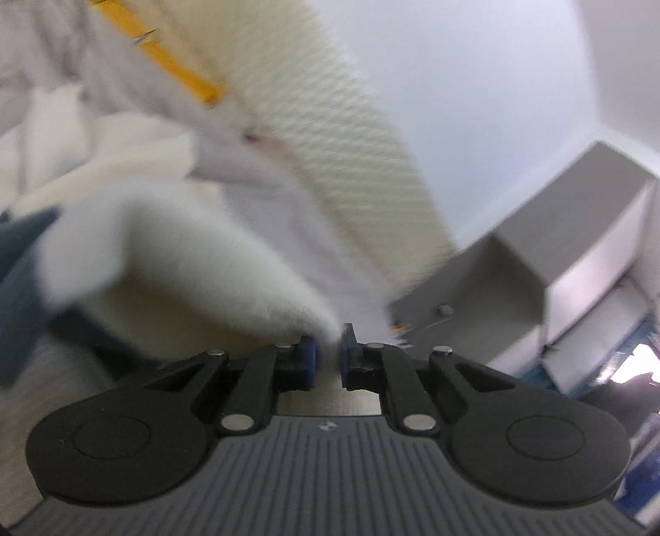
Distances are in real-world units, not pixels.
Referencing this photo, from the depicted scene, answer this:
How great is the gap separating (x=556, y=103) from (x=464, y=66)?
26.79 inches

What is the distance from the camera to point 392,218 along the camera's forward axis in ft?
4.13

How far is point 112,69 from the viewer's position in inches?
15.24

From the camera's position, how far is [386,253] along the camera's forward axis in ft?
4.41

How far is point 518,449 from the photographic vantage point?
4.5cm

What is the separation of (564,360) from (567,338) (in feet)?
0.53

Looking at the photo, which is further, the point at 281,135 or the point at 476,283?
the point at 476,283

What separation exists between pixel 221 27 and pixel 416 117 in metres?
0.81

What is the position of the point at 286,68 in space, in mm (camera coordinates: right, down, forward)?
(-137, -617, 846)

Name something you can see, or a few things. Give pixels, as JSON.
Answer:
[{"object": "fluffy white garment", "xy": [177, 256]}]

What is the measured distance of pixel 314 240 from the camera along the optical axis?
83.3 centimetres

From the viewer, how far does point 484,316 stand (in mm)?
1532

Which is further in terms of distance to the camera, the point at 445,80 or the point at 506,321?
the point at 506,321

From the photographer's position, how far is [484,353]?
1.42 meters

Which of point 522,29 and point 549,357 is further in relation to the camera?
point 549,357

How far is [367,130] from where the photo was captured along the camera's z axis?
1.03 metres

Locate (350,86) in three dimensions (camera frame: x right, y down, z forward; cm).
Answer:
(7.2, -59.4, 93.3)

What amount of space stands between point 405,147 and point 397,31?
471mm
